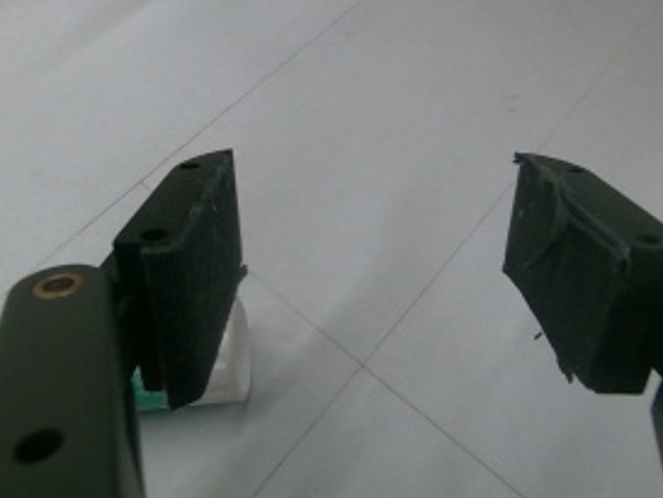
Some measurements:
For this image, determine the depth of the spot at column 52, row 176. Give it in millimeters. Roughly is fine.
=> 173 mm
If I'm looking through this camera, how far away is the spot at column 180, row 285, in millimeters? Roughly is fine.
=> 82 mm
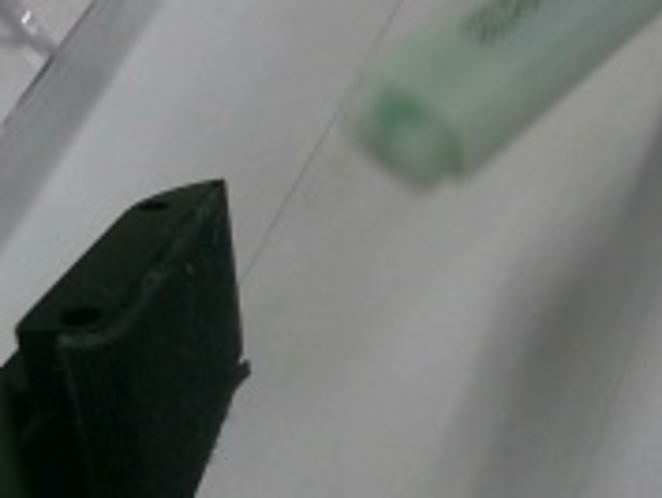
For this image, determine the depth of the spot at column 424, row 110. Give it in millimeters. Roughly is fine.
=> 126 mm
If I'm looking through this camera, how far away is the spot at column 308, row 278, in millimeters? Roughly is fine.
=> 197 mm
